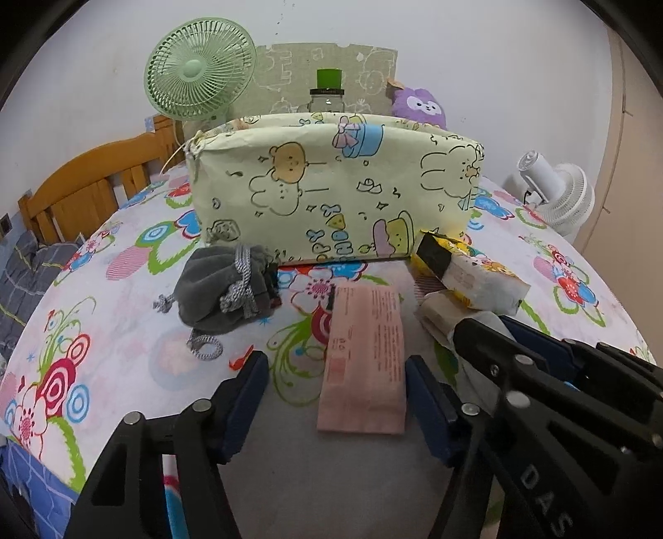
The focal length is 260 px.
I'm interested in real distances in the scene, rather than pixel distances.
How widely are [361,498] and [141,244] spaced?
0.29 m

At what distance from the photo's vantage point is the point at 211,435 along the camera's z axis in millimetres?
61

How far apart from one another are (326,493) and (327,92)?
570 mm

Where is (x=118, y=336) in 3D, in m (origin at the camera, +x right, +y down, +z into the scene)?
(-0.150, 0.032, 0.128)

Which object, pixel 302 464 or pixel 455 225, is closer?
pixel 302 464

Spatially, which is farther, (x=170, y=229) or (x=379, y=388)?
(x=170, y=229)

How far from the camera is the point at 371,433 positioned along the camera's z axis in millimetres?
100

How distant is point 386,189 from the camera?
0.15m

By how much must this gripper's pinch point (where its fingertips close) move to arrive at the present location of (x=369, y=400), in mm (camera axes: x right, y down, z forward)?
(16, 14, -25)

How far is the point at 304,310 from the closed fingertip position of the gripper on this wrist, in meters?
0.04

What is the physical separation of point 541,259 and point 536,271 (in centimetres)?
3.6

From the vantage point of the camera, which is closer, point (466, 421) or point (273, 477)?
point (466, 421)

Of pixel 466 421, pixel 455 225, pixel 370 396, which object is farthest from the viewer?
pixel 455 225

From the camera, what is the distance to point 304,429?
3.98 inches

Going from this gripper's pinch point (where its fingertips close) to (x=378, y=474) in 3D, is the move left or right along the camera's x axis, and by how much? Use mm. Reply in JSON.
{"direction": "right", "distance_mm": 19}

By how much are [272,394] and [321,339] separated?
0.135 feet

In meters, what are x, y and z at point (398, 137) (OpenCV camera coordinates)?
(0.037, -0.088, 0.124)

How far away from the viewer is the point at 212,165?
0.378 feet

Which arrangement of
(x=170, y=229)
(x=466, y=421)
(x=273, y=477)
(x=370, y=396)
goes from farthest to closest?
(x=170, y=229)
(x=370, y=396)
(x=273, y=477)
(x=466, y=421)

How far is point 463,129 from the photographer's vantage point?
1.888ft

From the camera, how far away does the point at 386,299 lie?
0.489ft

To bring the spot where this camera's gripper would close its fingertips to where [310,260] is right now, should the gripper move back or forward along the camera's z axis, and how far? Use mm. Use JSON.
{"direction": "forward", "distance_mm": 50}

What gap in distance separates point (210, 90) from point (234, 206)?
14.95 inches

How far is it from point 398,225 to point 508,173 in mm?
837

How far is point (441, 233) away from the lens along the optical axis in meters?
0.18

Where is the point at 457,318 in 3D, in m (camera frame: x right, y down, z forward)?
(0.064, 0.015, 0.122)

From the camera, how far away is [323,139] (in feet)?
0.39
